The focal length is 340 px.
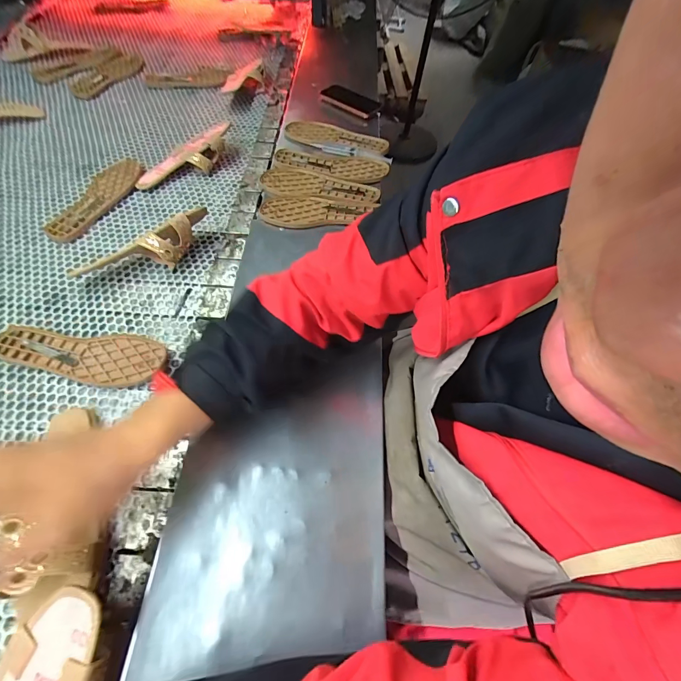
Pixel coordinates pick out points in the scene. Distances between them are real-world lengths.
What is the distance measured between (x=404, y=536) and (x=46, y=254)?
2.415 feet

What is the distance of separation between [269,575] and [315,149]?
2.565ft

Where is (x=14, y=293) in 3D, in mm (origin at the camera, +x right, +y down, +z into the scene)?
(-533, -77, 553)

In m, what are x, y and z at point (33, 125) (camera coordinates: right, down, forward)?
(-0.720, -0.504, 0.795)

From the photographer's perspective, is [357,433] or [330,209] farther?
[330,209]

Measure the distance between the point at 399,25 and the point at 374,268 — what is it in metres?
2.622

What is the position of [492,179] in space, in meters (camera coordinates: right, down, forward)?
(0.094, -0.100, 0.213)

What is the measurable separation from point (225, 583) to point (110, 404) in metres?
0.284

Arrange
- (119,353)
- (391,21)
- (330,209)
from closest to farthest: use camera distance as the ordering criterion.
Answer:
(119,353)
(330,209)
(391,21)

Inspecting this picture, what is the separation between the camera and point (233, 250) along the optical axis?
635 mm

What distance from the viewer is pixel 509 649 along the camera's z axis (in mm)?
218

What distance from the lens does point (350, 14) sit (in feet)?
3.445

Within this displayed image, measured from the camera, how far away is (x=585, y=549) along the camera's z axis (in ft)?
0.625

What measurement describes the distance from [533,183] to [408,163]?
6.032 ft

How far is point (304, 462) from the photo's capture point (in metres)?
0.419

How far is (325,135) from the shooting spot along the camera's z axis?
0.786m

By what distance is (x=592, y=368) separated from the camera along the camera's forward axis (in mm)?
75

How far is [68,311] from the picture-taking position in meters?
0.544

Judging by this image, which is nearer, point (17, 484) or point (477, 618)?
point (17, 484)

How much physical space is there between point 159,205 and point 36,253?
0.746 ft

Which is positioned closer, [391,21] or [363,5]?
[363,5]

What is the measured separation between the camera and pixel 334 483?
41.5cm

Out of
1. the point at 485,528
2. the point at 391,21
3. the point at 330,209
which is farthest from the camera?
the point at 391,21
